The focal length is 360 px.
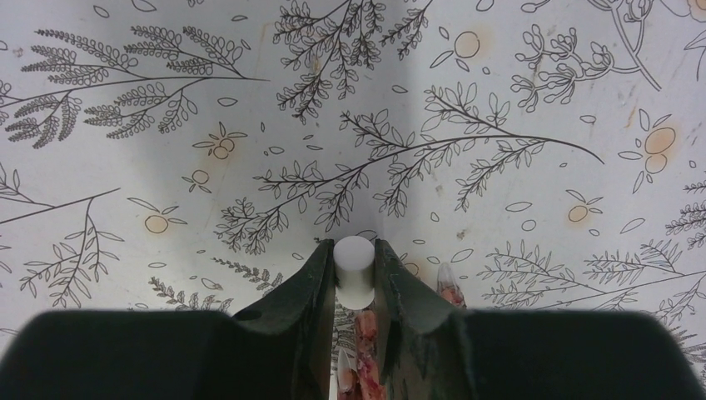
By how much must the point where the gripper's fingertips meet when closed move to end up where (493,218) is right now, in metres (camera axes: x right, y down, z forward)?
(0.059, -0.012, 0.004)

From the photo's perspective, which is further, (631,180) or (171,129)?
(631,180)

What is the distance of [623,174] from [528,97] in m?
0.059

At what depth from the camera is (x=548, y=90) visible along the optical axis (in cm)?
13.4

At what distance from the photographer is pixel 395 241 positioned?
0.503ft

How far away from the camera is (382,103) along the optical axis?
131 mm

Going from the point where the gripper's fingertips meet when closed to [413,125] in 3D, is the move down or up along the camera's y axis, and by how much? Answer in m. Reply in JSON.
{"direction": "up", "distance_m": 0.048}

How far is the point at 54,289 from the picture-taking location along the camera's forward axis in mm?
147

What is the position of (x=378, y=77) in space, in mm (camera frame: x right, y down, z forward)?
(8, -45, 127)

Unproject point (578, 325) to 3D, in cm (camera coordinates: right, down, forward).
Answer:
(2.0, 1.1, 3.2)

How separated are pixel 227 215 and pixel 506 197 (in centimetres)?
11.4

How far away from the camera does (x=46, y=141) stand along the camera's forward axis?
0.125m

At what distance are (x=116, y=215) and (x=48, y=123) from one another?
0.038 metres

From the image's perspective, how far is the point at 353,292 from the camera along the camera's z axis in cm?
13.3

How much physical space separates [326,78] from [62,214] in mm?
113

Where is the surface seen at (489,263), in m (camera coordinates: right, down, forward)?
(0.060, 0.027, 0.163)

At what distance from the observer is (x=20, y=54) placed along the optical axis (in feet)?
0.373

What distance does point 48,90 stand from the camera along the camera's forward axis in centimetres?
11.8

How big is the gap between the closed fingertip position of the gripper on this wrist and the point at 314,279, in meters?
0.053

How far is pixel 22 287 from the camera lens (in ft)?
0.477

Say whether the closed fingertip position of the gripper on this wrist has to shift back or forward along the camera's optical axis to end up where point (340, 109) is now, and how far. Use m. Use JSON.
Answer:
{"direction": "back", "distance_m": 0.019}

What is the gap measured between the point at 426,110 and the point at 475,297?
0.301ft

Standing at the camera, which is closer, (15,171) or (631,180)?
(15,171)

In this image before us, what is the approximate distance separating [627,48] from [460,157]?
7.1 centimetres
